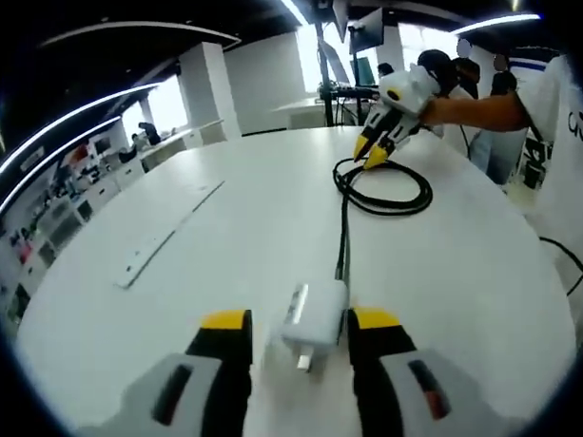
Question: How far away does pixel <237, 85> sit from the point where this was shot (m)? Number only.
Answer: 4.261

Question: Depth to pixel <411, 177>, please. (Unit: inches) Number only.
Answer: 11.8

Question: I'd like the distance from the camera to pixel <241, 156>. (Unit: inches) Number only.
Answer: 21.9

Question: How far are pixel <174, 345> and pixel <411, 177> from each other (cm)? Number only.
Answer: 40.5

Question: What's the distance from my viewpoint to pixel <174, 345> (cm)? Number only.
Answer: 13.3

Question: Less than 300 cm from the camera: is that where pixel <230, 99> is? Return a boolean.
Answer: false

